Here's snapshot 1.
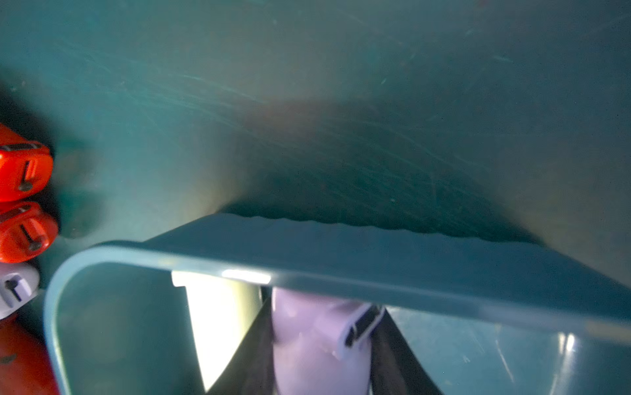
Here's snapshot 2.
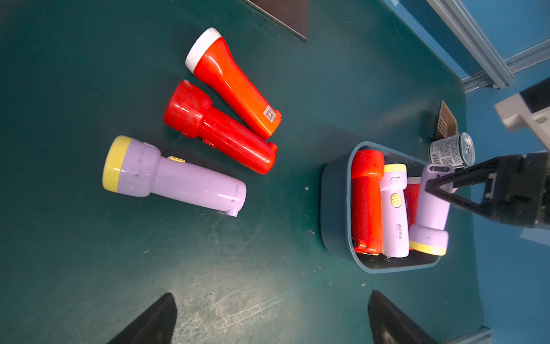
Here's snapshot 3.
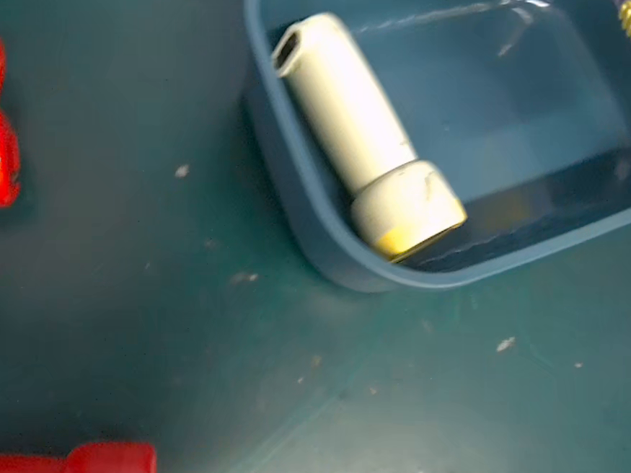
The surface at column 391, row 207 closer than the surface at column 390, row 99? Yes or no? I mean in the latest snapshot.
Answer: yes
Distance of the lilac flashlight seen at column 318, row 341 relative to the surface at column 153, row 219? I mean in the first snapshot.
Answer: 14.2 centimetres
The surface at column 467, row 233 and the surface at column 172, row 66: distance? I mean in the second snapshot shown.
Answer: 77.5 centimetres
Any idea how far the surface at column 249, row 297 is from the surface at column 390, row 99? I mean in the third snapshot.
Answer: 13.5 centimetres
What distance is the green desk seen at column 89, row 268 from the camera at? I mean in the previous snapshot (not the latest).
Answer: 16.6 centimetres
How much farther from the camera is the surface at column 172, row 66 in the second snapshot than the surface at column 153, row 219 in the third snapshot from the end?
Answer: 5.9 centimetres
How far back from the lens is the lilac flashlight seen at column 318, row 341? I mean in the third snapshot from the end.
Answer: 6.9 centimetres
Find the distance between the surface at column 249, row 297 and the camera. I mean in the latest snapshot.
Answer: 23.3 centimetres
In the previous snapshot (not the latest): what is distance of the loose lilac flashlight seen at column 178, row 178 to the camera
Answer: 17.3 centimetres
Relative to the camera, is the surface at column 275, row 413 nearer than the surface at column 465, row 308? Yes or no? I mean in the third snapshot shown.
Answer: yes
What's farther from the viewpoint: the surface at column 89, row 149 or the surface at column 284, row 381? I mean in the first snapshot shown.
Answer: the surface at column 89, row 149
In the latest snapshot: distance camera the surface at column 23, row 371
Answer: 19.5 centimetres
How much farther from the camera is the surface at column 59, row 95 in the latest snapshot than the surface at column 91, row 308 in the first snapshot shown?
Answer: 13.3 centimetres
